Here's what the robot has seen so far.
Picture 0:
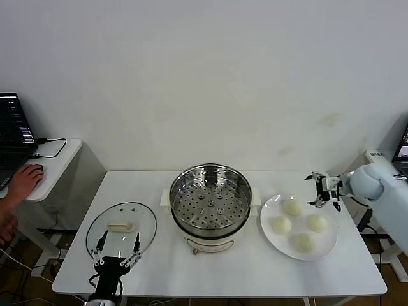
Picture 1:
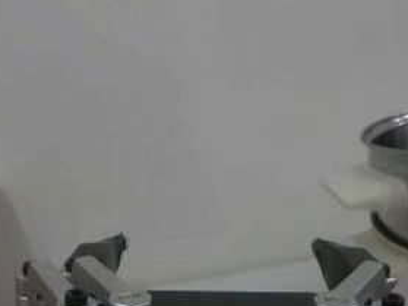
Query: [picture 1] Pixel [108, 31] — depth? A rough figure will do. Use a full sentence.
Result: The scene depth at pixel [108, 31] is 68 centimeters.
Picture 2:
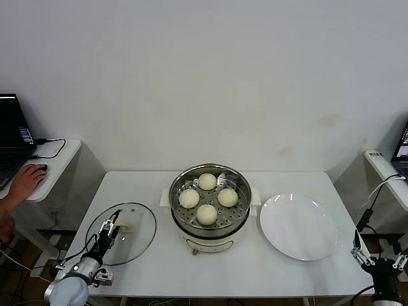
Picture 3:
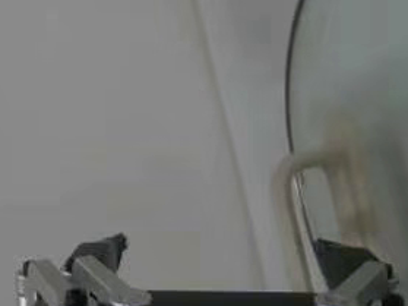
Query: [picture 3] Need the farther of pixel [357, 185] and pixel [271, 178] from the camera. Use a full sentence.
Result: Depth comparison of pixel [357, 185] and pixel [271, 178]: the farther is pixel [271, 178].
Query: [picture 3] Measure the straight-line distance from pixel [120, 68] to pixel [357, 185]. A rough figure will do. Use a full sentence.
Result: The distance of pixel [120, 68] from pixel [357, 185] is about 35 centimeters.
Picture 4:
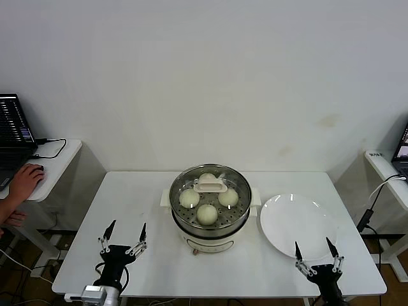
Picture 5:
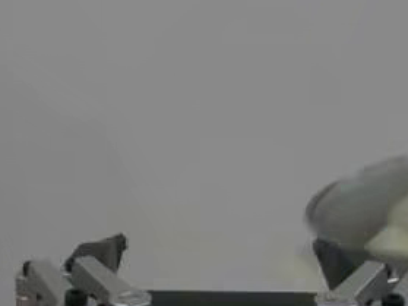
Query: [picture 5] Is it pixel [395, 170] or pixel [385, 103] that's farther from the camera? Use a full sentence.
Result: Looking at pixel [395, 170] and pixel [385, 103], the one further back is pixel [385, 103].
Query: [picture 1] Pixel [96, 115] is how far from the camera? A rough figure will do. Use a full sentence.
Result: The camera sees pixel [96, 115] at a depth of 70 centimeters.
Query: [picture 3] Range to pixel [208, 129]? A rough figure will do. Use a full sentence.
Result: Seen from the camera, pixel [208, 129] lies at a depth of 59 centimeters.
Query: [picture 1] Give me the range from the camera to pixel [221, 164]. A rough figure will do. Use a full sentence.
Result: The distance between the lens and pixel [221, 164] is 71 centimeters.
